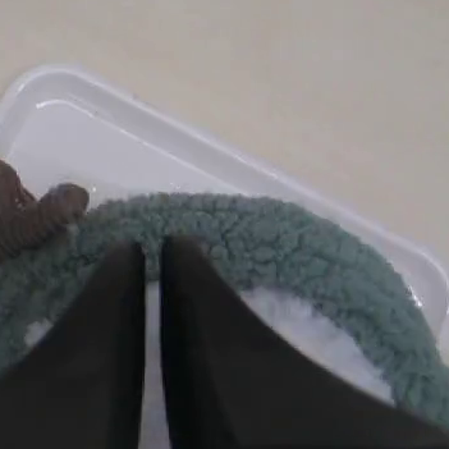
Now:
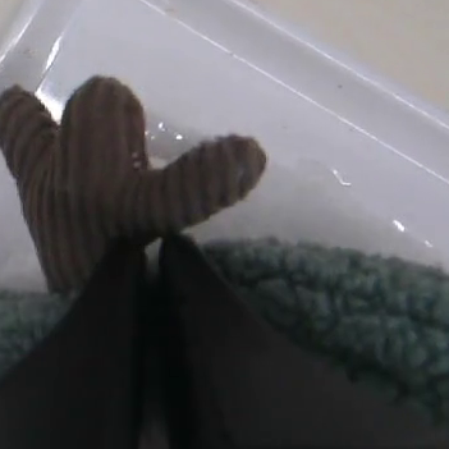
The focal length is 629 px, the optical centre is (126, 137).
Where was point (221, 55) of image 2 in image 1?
[132, 142]
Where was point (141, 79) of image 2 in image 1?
[77, 161]
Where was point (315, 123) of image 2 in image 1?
[199, 186]
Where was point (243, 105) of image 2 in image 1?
[149, 176]
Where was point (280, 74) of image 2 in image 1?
[173, 154]
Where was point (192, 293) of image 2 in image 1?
on the gripper
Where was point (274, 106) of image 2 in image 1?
[170, 176]
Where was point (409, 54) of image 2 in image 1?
[259, 137]
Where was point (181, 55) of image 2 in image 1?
[104, 143]
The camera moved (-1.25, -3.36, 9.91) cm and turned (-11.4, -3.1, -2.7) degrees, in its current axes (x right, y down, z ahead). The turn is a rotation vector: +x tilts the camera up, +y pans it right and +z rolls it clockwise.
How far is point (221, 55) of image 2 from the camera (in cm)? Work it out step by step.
In image 1: (132, 142)
Lens distortion: small
Without the rotation = (132, 142) rotated by (11.4, 3.1, 2.7) degrees = (169, 16)
Parallax in x = 169 - 221 = -52 px
Pixels from centre = 169 - 126 = 43 px
Depth = (focal length · move right - pixels from centre · move ahead) / parallax = (629 · (-1.25) - 43 · 9.91) / (-52) = (-786.25 - 426.13) / (-52) = -1212.38 / (-52) = 23.3 cm
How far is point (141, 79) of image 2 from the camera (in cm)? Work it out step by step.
In image 1: (77, 161)
Lens distortion: small
Without the rotation = (77, 161) rotated by (11.4, 3.1, 2.7) degrees = (113, 34)
Parallax in y = 34 - 79 = -45 px
Pixels from centre = 34 - 137 = -103 px
Depth = (focal length · move down - pixels from centre · move ahead) / parallax = (629 · (-3.36) - (-103) · 9.91) / (-45) = (-2113.44 - (-1020.73)) / (-45) = -1092.71 / (-45) = 24.3 cm
